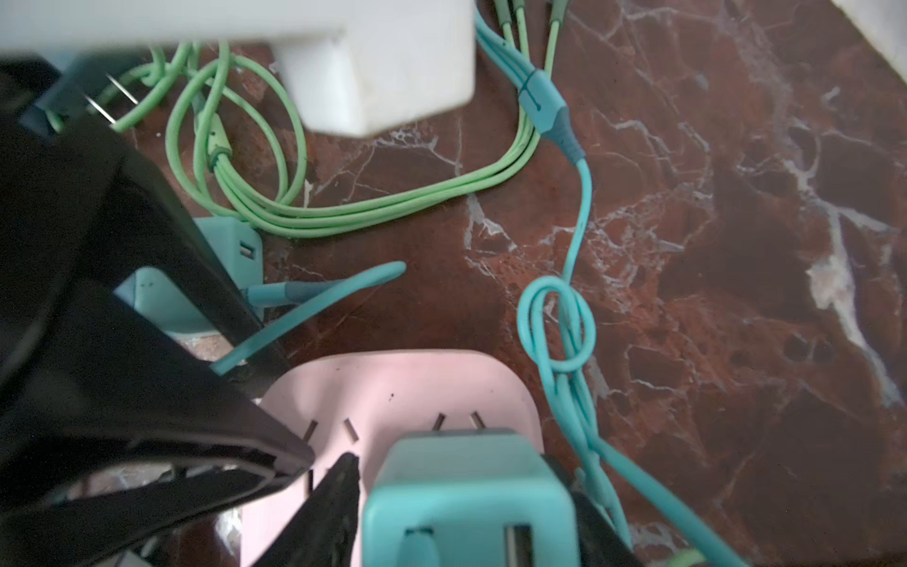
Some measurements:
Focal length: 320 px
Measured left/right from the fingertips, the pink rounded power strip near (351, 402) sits 0.029 m left.
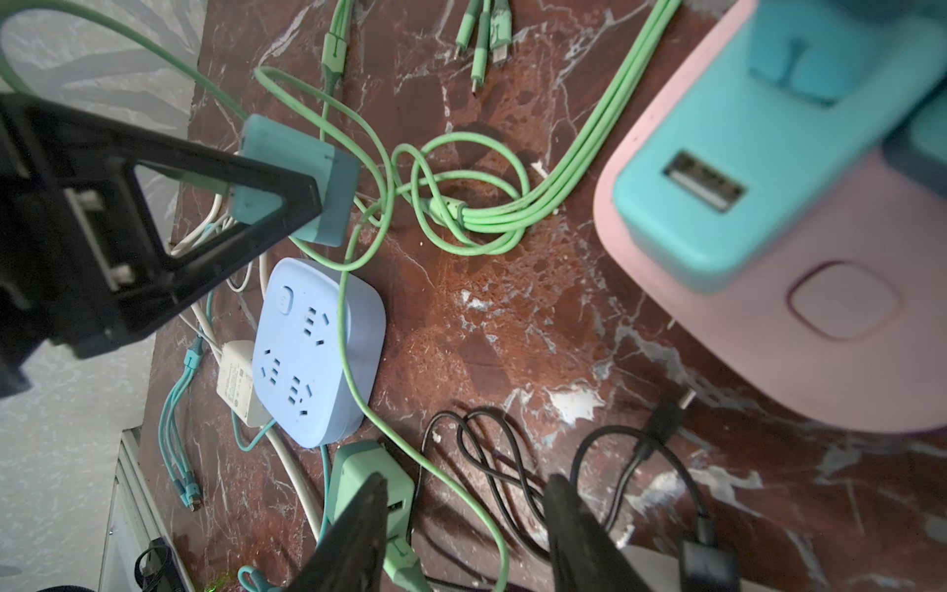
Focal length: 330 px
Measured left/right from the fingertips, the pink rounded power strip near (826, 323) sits 0.088 m right.
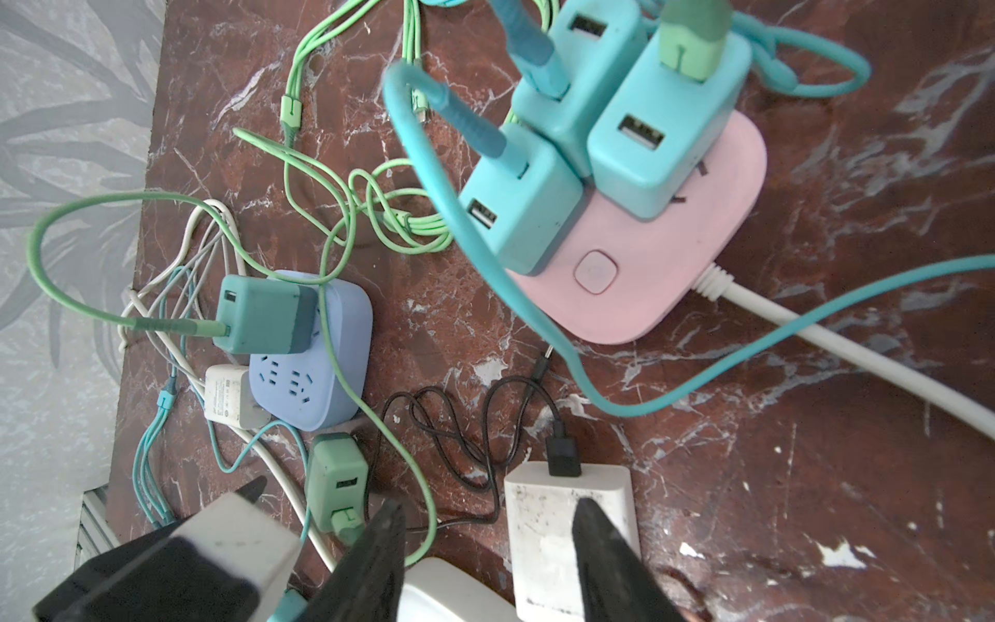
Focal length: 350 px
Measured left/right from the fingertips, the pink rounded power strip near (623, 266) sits 0.058 m right.
